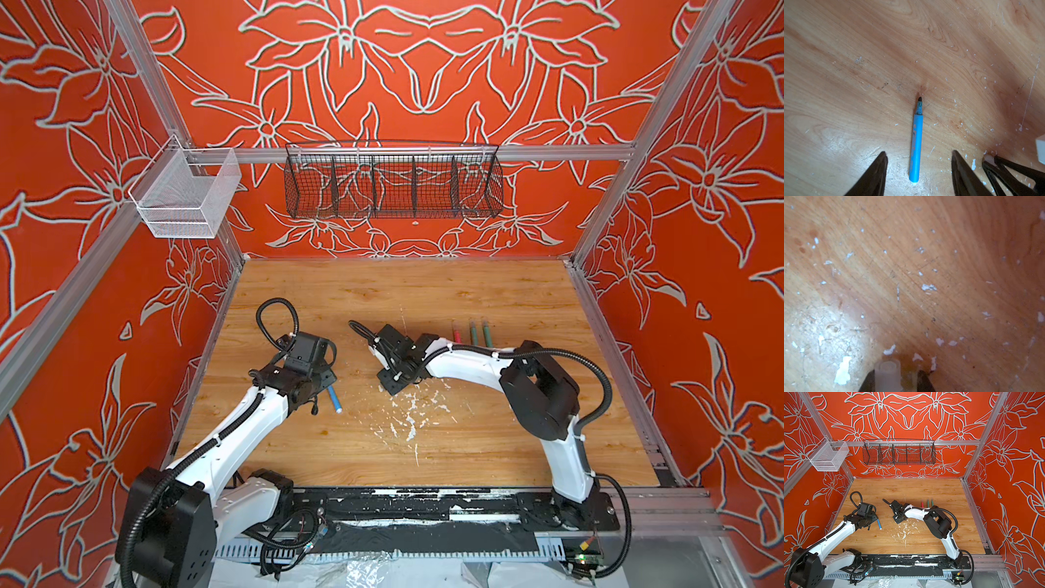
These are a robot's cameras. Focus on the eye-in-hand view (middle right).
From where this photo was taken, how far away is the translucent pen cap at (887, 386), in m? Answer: 0.09
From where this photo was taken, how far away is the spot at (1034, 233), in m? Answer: 0.10
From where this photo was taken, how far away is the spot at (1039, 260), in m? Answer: 0.10
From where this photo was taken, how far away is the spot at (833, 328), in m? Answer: 0.09
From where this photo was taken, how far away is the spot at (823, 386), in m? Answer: 0.09
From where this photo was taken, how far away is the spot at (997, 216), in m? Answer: 0.09
